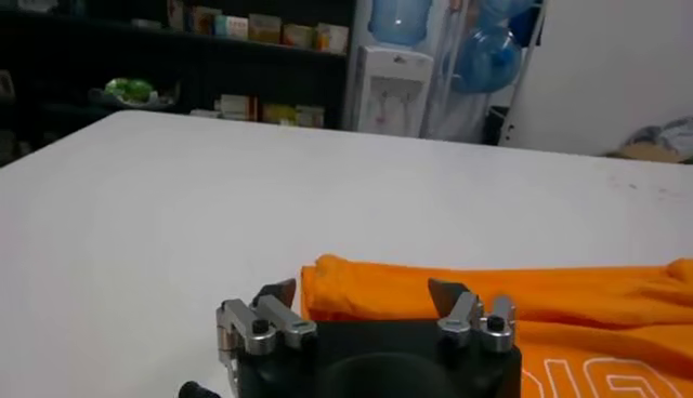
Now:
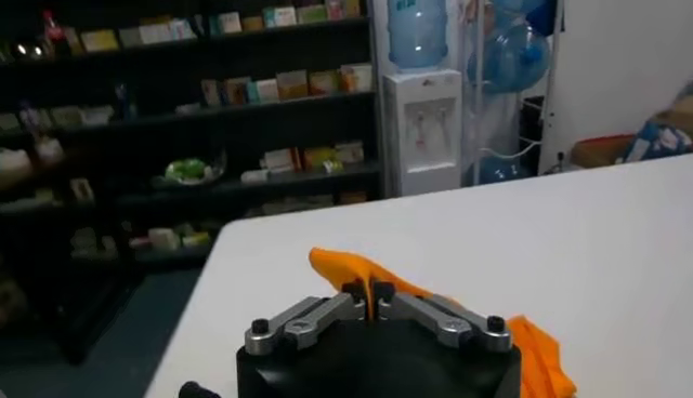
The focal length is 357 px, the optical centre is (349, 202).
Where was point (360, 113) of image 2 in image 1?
[330, 78]
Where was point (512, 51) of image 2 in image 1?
[487, 51]
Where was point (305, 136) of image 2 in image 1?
[268, 89]
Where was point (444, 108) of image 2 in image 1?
[410, 90]
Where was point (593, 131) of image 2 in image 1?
hidden
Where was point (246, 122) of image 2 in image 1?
[208, 58]
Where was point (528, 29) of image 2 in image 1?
[509, 35]
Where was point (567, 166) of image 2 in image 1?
hidden
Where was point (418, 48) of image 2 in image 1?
[398, 21]
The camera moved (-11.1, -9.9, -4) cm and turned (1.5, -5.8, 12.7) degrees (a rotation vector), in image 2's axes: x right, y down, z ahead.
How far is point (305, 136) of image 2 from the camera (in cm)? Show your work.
Same point in image 1: (268, 89)
Lens distortion: small
With the camera's turn undone = (268, 89) rotated by (-1.5, 5.8, -12.7) degrees = (284, 117)
Shift in x = 284 - 305 = -21 px
Pixels from centre = 284 - 349 = -65 px
Depth = (focal length · move right - pixels from centre · move ahead) / shift = (357 · (-11.1) - (-65) · (-4)) / (-21) = (-3962.7 - 260) / (-21) = -4222.7 / (-21) = 201.1 cm
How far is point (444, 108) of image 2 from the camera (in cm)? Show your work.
Same point in image 1: (410, 90)
Lens distortion: small
With the camera's turn undone = (410, 90) rotated by (-1.5, 5.8, -12.7) degrees = (421, 83)
Shift in y = 83 - 108 = -25 px
Pixels from centre = 83 - 202 = -119 px
Depth = (focal length · move down - pixels from centre · move ahead) / shift = (357 · (-9.9) - (-119) · (-4)) / (-25) = (-3534.3 - 476) / (-25) = -4010.3 / (-25) = 160.4 cm
